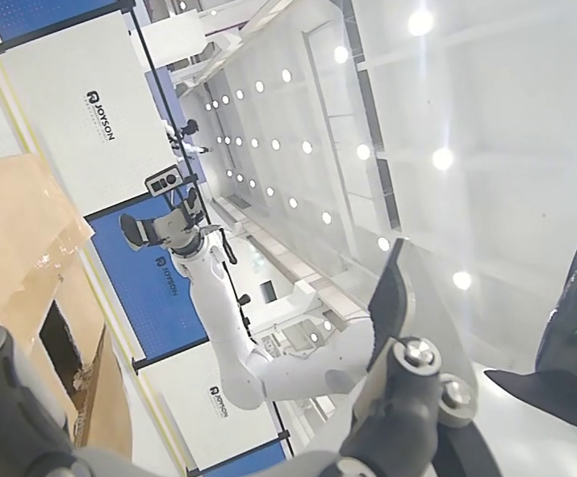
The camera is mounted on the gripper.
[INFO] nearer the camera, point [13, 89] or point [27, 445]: Point [27, 445]
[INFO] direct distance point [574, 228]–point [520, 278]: 0.84 m
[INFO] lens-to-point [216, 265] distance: 0.73 m
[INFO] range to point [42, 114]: 2.62 m
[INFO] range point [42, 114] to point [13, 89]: 0.27 m
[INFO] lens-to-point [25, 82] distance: 2.52 m
